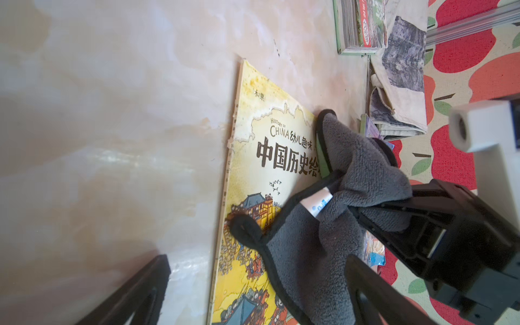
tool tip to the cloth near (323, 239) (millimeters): 99
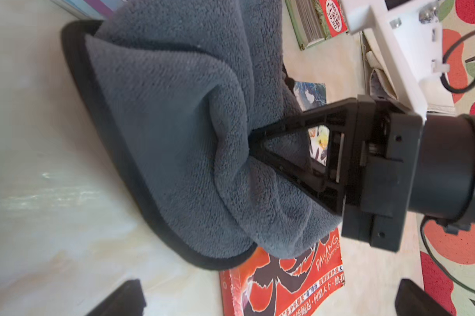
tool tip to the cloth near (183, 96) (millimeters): 91
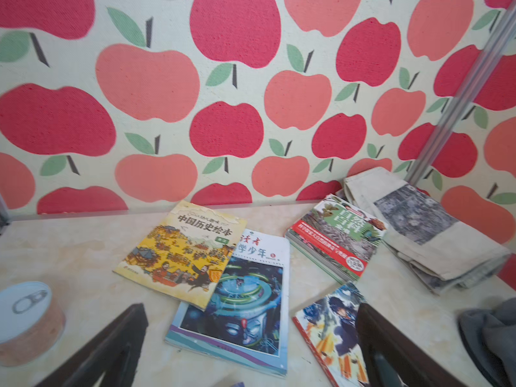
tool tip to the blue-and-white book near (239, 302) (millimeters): 321
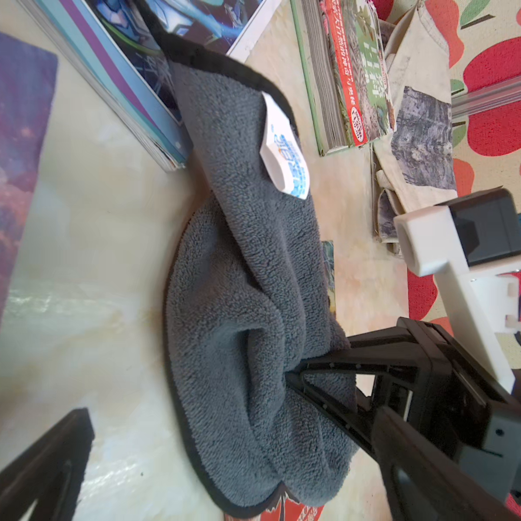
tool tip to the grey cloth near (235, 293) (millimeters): 59
